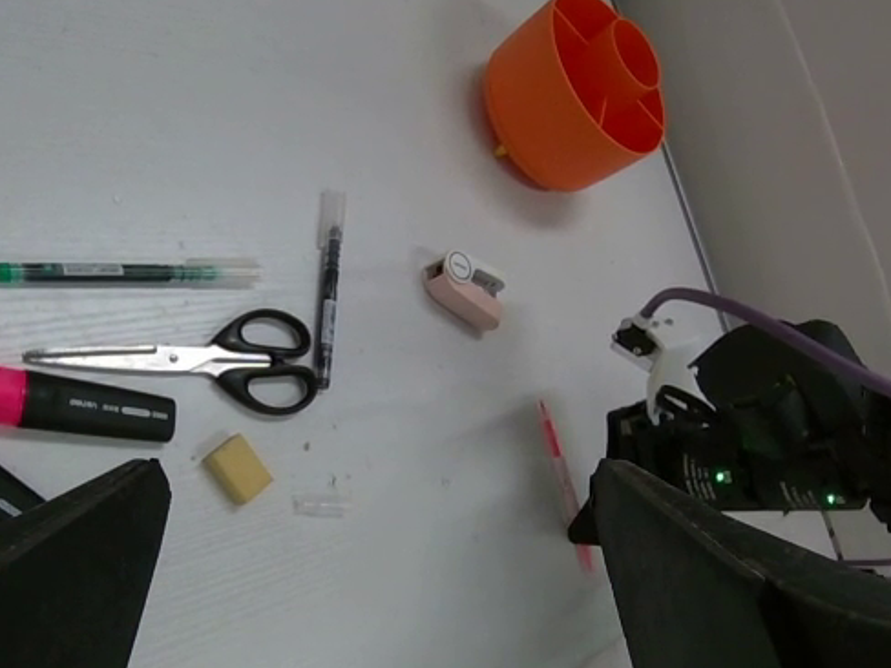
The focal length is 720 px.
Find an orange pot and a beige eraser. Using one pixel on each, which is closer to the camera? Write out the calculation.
Orange pot: pixel (570, 84), depth ≈ 53.2 cm
Beige eraser: pixel (232, 462), depth ≈ 38.0 cm
Compare the depths: 38.0 < 53.2
Closer: beige eraser
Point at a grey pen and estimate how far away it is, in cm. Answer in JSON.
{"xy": [331, 201], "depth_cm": 48.2}
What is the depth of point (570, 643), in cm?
52.2
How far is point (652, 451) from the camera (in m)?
0.46
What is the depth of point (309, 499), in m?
0.42
